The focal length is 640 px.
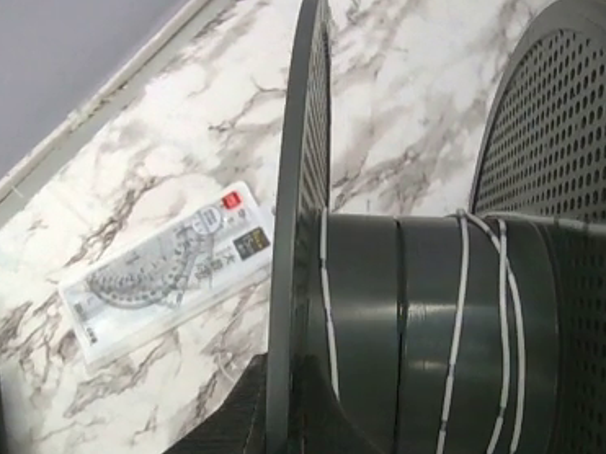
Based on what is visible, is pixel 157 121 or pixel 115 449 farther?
pixel 157 121

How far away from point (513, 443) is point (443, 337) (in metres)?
0.03

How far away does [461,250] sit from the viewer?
0.17m

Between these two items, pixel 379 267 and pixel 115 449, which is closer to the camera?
pixel 379 267

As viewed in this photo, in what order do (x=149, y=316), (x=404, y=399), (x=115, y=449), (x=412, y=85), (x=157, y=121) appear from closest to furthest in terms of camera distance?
(x=404, y=399) → (x=115, y=449) → (x=149, y=316) → (x=412, y=85) → (x=157, y=121)

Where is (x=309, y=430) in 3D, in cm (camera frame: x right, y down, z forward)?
(0.1, 3.0, 9.4)

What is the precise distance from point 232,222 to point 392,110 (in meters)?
0.16

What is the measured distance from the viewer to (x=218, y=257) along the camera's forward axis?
0.50 meters

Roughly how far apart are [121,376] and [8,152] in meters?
0.23

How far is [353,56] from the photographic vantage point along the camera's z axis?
1.803 ft

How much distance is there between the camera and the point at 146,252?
0.52 meters

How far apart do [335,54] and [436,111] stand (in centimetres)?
10.2

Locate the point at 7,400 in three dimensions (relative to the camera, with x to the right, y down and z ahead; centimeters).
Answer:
(-23.2, 13.7, 49.5)

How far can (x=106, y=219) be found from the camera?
53.7cm

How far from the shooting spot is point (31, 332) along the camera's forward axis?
512 millimetres

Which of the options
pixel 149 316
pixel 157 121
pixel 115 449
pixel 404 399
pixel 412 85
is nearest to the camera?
pixel 404 399

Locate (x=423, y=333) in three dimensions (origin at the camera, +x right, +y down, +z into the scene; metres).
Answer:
(0.030, 0.027, 0.159)

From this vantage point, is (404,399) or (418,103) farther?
(418,103)

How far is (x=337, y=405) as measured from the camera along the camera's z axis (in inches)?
4.14

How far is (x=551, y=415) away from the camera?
15.7 centimetres

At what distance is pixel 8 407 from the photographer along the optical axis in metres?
0.49

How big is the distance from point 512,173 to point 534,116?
0.02m

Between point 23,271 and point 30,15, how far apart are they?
0.20 metres
